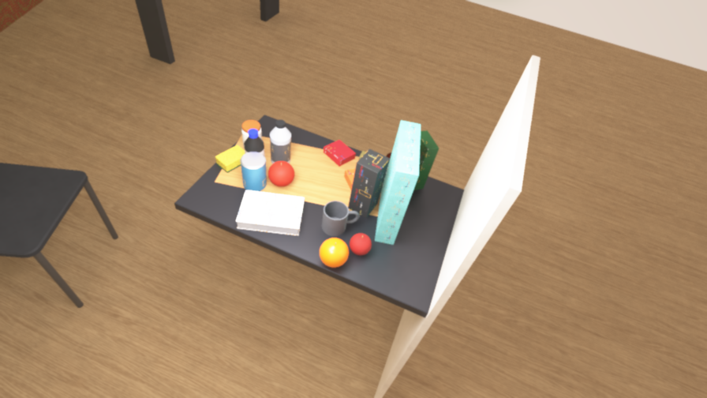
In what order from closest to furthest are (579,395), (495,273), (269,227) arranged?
1. (269,227)
2. (579,395)
3. (495,273)

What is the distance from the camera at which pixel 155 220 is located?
6.961 ft

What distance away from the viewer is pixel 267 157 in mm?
1332

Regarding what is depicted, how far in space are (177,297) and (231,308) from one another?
0.858ft

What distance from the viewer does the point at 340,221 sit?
1.102 m

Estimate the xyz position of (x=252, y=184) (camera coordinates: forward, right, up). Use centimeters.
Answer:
(118.9, -31.0, 4.5)

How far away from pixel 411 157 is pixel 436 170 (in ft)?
5.826

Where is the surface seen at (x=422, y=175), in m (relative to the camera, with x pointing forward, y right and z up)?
(1.275, 0.227, 0.076)

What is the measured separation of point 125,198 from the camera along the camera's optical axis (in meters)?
2.191

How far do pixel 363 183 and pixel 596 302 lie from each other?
1786 mm

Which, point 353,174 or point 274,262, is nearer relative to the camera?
point 353,174

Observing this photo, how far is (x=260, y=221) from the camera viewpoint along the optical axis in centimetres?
110.9

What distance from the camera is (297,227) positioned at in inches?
43.85

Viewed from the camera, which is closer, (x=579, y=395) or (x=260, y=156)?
(x=260, y=156)

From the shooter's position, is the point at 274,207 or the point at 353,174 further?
the point at 353,174

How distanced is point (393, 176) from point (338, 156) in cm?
40.7

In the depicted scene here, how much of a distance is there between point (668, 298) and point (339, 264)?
2241mm

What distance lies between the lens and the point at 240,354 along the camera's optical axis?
67.66 inches

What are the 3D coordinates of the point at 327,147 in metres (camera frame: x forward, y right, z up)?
(1.367, -0.093, 0.182)

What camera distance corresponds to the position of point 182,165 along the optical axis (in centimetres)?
241.6

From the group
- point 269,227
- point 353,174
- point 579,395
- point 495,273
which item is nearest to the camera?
point 269,227

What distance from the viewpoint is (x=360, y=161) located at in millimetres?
1086

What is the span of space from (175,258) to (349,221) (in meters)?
1.239
